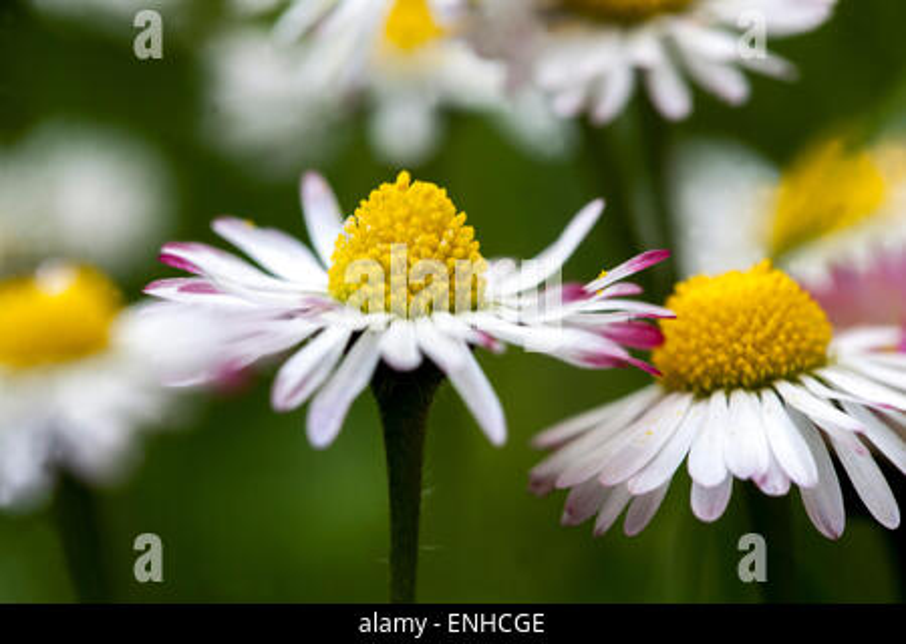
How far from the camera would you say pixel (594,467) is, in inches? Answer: 3 inches
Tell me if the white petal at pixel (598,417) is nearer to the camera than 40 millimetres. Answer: no
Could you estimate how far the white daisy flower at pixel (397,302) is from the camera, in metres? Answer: 0.08 metres
